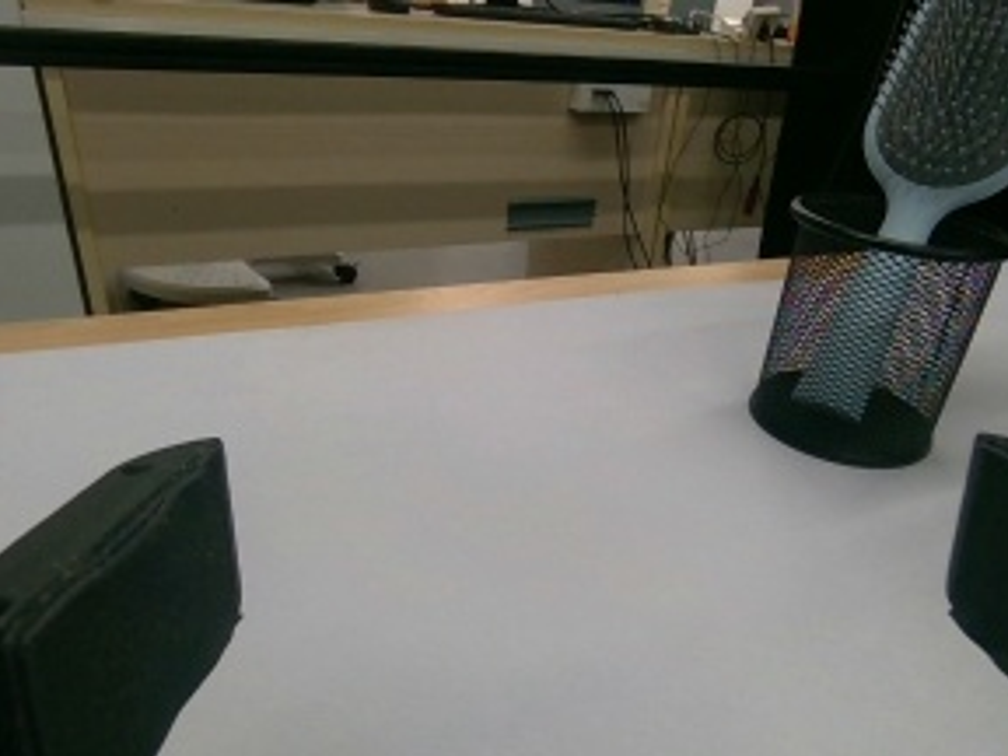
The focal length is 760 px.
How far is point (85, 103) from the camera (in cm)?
117.0
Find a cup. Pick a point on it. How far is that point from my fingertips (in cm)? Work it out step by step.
Where the fingertips would meet: at (577, 470), depth ≈ 11.4 cm
Cup: at (862, 358), depth ≈ 31.0 cm
Forward = object depth − fingertip depth = 31.0 − 11.4 = 19.6 cm
Right of the fingertips ≈ 13.4 cm
Down from the fingertips ≈ -3.3 cm
Straight-line distance = √(forward² + right² + down²) = √(19.6² + 13.4² + (-3.3)²) = 24.0 cm
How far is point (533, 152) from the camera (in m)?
1.53
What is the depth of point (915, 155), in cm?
33.0
